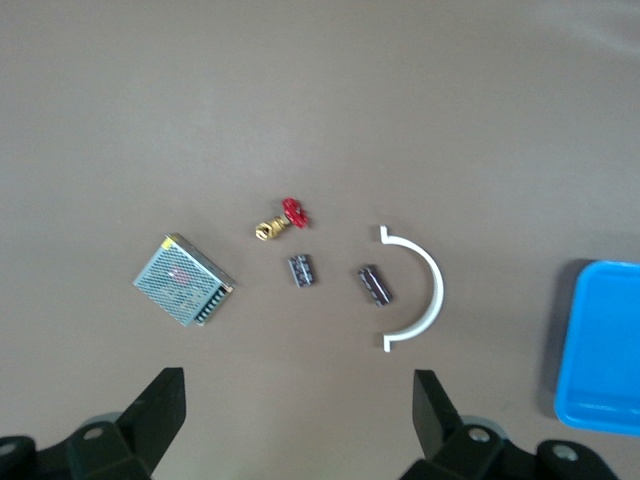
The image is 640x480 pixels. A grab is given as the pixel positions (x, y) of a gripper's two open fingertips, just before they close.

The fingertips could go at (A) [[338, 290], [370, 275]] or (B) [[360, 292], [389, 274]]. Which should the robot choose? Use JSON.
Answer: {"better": "B", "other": "finger_hits_object"}

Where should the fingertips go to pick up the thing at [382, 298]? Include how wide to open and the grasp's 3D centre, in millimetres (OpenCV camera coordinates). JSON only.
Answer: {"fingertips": [[363, 291], [387, 276]], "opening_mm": 45, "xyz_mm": [82, 62, 615]}

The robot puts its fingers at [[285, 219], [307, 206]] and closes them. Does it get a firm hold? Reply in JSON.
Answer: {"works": true}

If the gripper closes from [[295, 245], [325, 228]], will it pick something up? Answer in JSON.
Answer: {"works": false, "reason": "misses"}

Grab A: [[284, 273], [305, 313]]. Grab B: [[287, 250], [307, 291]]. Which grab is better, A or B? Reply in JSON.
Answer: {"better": "B", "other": "misses"}

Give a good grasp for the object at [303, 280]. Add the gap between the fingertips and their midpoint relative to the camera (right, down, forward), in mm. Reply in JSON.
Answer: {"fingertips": [[289, 273], [316, 265]], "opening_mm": 46, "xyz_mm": [-32, 40, 621]}

